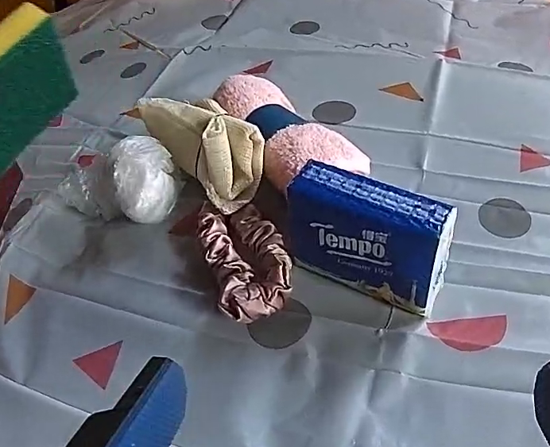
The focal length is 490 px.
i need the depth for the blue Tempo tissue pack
The blue Tempo tissue pack sits about 8.0 inches away.
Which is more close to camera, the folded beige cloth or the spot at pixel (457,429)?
The spot at pixel (457,429).
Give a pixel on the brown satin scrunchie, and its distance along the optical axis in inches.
(244,268), 9.3 inches
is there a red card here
No.
